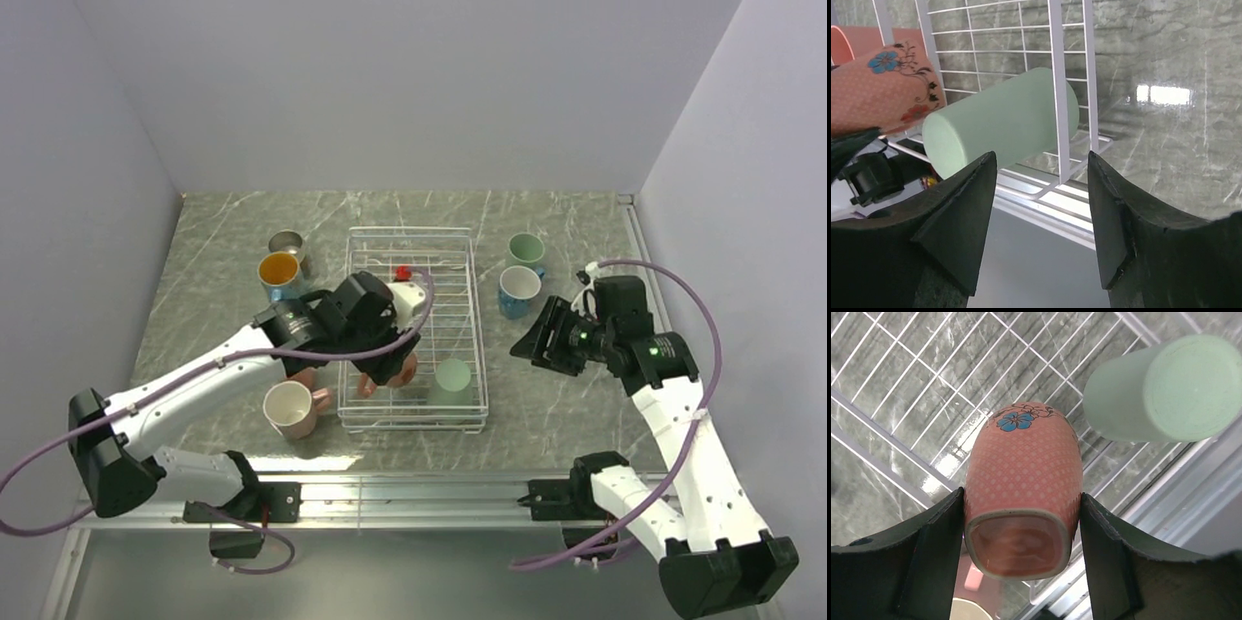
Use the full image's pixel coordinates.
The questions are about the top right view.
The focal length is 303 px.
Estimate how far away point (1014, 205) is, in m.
0.490
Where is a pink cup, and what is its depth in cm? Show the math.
Position in the image: (875, 92)
Edge pixels: (857, 58), (892, 133)
Size in the image = sqrt((892 - 857)^2 + (133 - 58)^2) = 83 px
Physical size: about 7.3 cm
Distance = focal length * physical size / size in the image = 303 * 7.3 / 83 = 26.6 cm
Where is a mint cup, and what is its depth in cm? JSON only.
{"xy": [999, 124], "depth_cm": 24.0}
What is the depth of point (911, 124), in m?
0.297
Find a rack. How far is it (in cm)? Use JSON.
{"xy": [1053, 54], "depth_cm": 22.7}
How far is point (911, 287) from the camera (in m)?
0.066
